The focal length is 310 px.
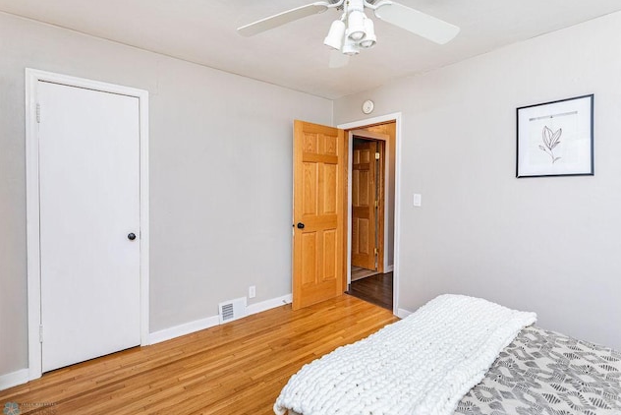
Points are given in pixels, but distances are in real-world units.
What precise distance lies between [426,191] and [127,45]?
2804mm

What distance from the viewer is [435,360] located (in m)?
1.22

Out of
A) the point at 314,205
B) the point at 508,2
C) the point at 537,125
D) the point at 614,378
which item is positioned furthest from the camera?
the point at 314,205

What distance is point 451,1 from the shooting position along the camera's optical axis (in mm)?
1790

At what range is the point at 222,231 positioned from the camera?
9.89 feet

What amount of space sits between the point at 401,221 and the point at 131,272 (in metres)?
2.48

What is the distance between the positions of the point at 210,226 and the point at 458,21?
99.8 inches

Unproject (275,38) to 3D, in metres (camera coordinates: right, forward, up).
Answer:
(-0.26, 2.28, 1.24)

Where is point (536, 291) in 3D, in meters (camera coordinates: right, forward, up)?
(1.65, 2.25, -0.61)

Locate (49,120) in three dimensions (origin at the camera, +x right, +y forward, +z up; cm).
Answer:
(-181, 216, 60)

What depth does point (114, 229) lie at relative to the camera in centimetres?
243

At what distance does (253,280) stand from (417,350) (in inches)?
87.3

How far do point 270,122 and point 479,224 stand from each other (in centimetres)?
224

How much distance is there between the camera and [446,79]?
2.73 meters

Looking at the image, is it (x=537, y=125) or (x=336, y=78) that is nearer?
(x=537, y=125)

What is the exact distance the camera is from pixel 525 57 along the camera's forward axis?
2.27 metres

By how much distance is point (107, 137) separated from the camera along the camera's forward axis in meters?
2.37

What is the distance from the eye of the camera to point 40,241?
7.04ft

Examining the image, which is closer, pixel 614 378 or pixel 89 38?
pixel 614 378

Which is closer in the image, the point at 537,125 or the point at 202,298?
the point at 537,125

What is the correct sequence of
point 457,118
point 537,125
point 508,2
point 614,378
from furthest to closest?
point 457,118 → point 537,125 → point 508,2 → point 614,378

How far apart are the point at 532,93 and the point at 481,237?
1.13m

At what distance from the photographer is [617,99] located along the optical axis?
1899 millimetres
